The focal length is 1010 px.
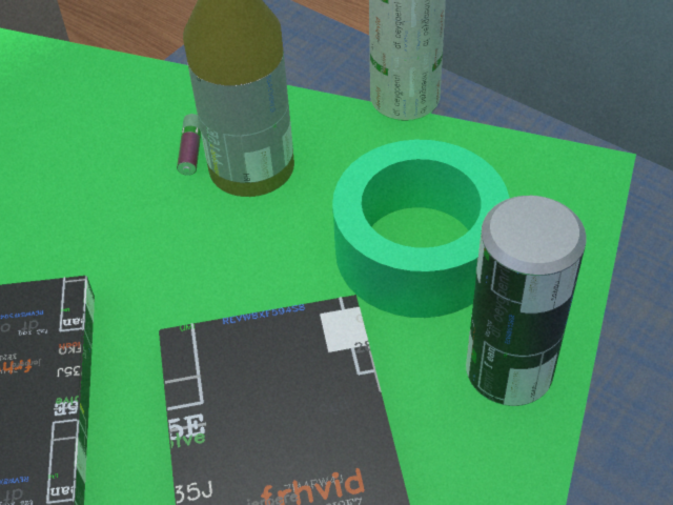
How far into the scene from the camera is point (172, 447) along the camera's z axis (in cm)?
57.2

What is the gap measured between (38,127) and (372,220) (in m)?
0.272

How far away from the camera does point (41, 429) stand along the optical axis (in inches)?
22.60

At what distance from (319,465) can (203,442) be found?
68 millimetres

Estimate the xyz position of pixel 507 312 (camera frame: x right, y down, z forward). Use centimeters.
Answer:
(8.9, 3.2, 52.6)

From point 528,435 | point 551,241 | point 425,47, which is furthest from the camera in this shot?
point 425,47

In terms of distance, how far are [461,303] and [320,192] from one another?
140 mm

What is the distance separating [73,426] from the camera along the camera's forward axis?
1.885ft

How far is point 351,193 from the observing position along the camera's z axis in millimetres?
646

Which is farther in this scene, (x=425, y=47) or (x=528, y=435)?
(x=425, y=47)

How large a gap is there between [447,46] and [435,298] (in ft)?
1.909

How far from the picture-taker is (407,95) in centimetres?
73.1

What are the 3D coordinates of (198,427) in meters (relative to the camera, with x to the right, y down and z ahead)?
(-0.079, 0.100, 0.579)

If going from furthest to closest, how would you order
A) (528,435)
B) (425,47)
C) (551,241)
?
(425,47) → (528,435) → (551,241)

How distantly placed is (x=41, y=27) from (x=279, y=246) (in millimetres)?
588

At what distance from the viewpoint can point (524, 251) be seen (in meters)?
0.500

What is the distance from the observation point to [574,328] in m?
0.631

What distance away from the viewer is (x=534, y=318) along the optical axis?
524mm

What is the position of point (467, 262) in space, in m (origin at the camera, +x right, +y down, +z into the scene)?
(0.079, 0.006, 0.607)

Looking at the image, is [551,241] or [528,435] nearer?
[551,241]

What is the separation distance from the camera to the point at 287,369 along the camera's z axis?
602 millimetres

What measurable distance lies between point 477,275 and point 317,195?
0.671 ft
